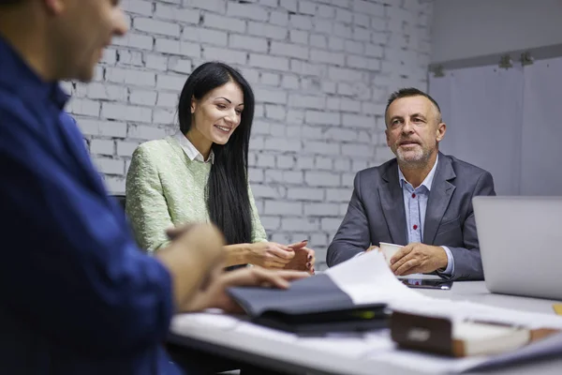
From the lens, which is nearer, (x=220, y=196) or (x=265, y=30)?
(x=220, y=196)

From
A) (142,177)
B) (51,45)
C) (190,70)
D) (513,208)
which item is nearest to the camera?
(51,45)

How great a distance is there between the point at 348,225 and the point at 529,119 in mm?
2098

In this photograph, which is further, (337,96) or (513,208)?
(337,96)

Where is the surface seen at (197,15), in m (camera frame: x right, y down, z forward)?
(-0.49, -1.00, 4.11)

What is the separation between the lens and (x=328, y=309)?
118 centimetres

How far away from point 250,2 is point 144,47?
79 centimetres

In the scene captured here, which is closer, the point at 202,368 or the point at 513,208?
the point at 202,368

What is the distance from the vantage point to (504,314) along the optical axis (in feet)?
4.64

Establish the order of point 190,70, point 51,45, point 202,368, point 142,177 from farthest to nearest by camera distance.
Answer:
point 190,70
point 142,177
point 202,368
point 51,45

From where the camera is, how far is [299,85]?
4559 mm

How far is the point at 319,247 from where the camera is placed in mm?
4664

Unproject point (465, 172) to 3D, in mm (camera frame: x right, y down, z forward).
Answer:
(795, -63, 3043)

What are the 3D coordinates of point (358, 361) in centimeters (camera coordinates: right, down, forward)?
(11, 25, 100)

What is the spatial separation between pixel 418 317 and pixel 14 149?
0.61 metres

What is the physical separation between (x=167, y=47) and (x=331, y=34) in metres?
1.26

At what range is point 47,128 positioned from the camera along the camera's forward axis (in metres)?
0.81

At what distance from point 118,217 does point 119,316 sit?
6.1 inches

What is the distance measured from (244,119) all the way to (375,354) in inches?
79.8

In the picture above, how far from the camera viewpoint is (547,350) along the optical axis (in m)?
1.00

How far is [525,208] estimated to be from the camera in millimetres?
1839

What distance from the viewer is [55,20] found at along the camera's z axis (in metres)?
0.80

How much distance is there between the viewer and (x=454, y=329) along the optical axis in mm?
1062
